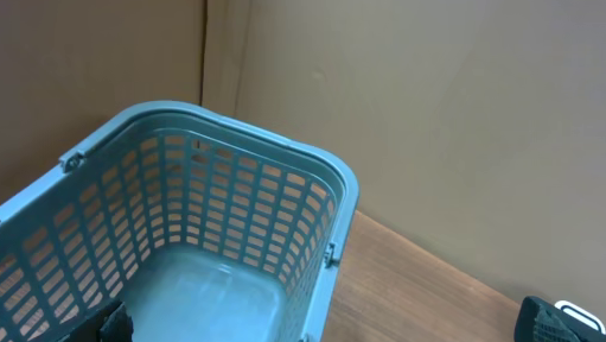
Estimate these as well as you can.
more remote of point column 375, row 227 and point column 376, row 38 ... point column 375, row 227
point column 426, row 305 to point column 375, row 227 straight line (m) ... 0.20
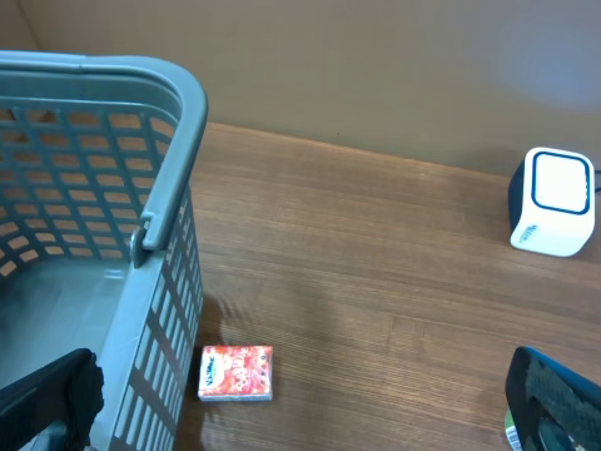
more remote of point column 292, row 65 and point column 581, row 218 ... point column 292, row 65
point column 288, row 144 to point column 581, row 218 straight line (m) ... 0.43
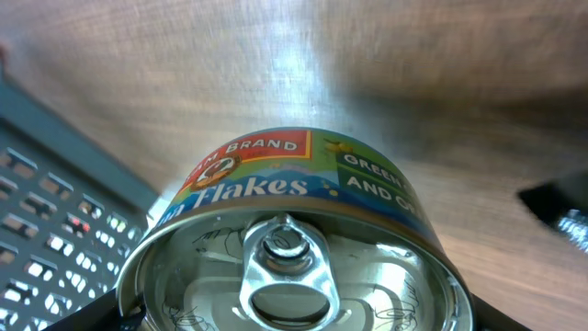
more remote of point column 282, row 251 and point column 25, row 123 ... point column 25, row 123
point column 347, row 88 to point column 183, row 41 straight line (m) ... 0.06
